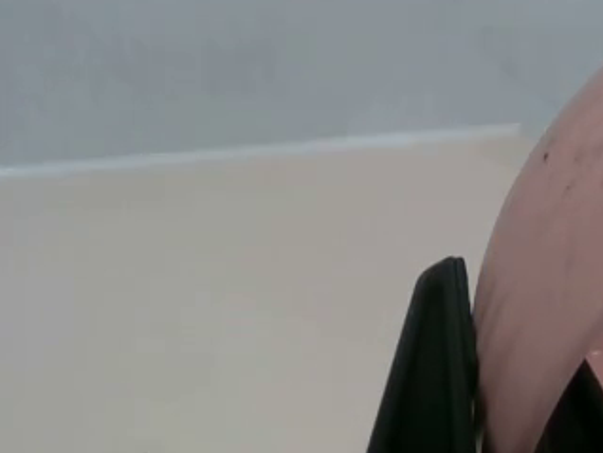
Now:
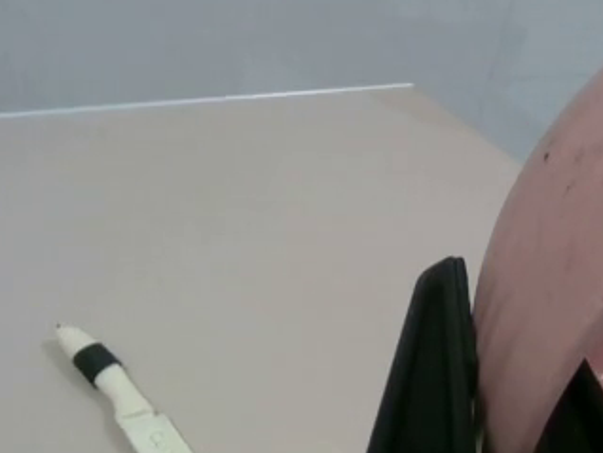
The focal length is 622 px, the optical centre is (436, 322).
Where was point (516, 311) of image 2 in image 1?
on the gripper
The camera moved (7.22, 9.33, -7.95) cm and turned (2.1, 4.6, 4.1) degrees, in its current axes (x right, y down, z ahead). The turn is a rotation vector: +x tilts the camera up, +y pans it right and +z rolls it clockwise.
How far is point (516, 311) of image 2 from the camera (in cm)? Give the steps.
Same point in image 1: it moves with the camera, so can't triangulate
Depth ≈ 8.3 cm
